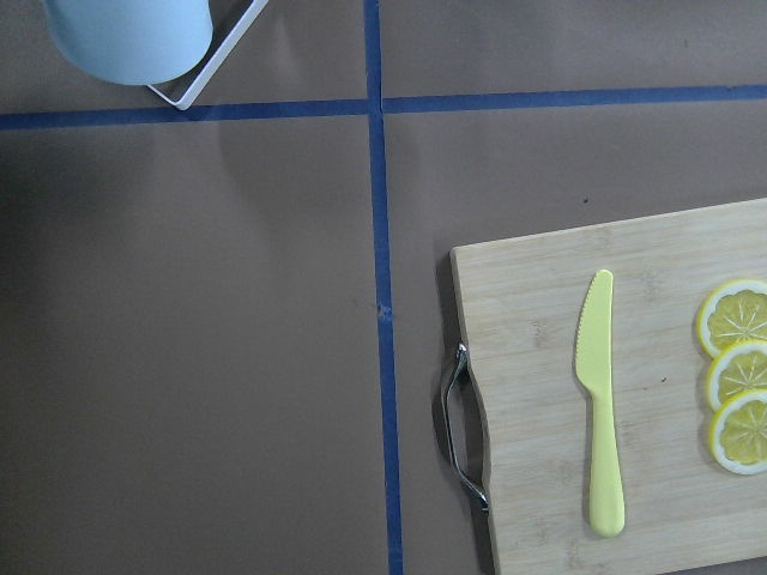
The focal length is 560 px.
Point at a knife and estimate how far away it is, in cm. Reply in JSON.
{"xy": [604, 449], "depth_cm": 36.7}
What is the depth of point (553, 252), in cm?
36.2
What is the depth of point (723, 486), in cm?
37.5
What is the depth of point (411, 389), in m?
0.376
